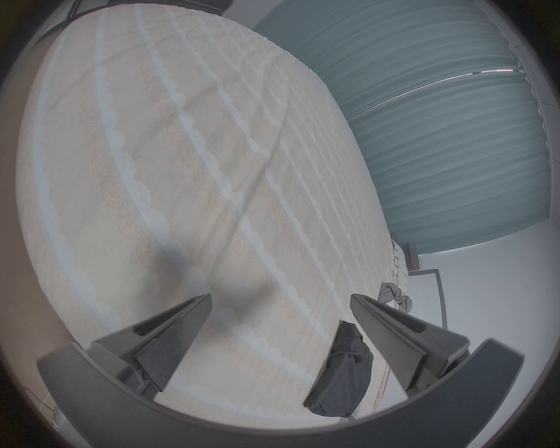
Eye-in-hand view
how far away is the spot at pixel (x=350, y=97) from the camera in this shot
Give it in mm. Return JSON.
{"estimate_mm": 1046}
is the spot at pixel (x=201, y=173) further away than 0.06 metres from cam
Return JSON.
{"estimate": true}
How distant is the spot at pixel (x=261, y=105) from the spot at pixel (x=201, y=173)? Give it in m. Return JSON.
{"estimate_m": 0.181}
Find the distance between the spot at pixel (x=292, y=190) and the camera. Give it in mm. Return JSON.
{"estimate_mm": 233}
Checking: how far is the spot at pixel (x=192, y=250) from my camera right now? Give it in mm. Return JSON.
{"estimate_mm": 117}
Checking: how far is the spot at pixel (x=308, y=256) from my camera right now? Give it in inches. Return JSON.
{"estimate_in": 9.1}
